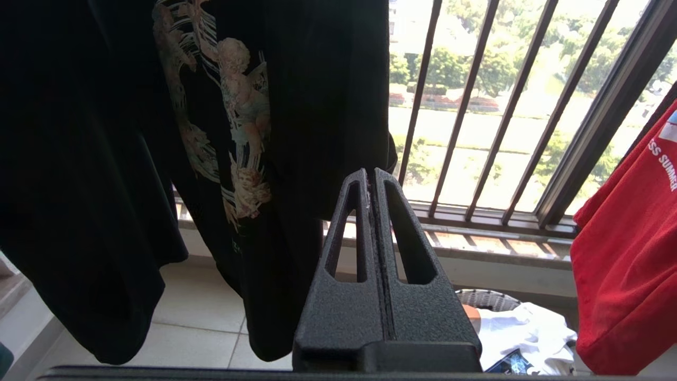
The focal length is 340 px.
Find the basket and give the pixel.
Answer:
[486, 298]

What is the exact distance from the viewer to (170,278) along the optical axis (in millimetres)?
1354

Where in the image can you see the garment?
(624, 254)
